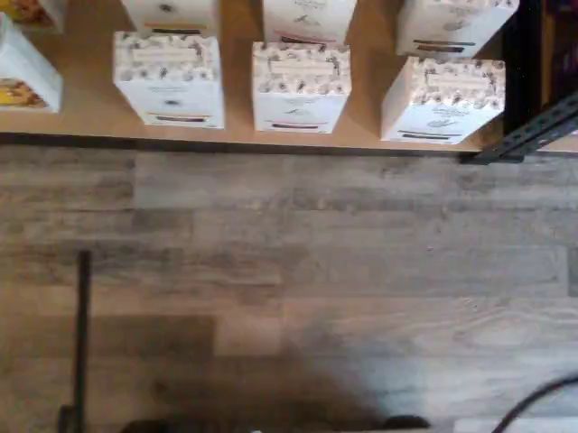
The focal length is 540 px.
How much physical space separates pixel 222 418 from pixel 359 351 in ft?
0.796

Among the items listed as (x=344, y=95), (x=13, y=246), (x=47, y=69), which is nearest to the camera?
(x=344, y=95)

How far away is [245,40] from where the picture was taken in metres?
0.864

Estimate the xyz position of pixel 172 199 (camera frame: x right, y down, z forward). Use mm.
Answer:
(-205, -44, 900)

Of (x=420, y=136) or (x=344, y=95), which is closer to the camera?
(x=344, y=95)

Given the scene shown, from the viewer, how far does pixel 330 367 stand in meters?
0.884

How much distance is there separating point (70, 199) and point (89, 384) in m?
0.296

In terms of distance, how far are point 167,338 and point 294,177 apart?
0.335 metres

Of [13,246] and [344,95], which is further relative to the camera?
[13,246]

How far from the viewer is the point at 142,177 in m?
0.902

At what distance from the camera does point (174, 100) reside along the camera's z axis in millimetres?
725

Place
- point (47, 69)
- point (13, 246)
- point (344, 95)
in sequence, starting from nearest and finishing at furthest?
point (344, 95), point (47, 69), point (13, 246)

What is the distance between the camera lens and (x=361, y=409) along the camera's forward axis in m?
0.880

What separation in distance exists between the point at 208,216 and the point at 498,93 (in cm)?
47.8

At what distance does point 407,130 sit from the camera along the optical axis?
0.789m

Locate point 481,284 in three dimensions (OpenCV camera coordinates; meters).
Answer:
(0.310, 0.098, 0.917)

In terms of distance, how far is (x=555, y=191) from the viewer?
0.946 m

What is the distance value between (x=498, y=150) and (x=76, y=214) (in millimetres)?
677

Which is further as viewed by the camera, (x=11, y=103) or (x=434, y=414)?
(x=434, y=414)

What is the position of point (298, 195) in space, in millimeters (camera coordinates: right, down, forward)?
(3, -52, 914)

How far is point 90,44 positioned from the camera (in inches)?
33.37

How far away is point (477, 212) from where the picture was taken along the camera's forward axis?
932 millimetres

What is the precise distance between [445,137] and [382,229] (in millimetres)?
187
